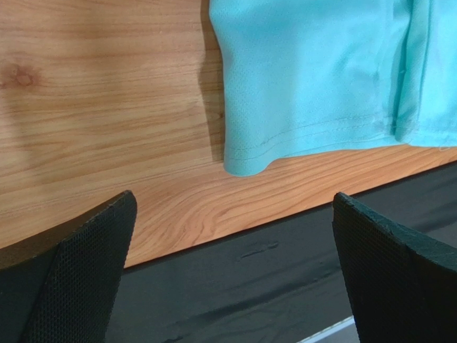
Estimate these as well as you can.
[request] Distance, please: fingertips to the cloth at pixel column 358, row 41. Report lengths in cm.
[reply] About 13.1 centimetres
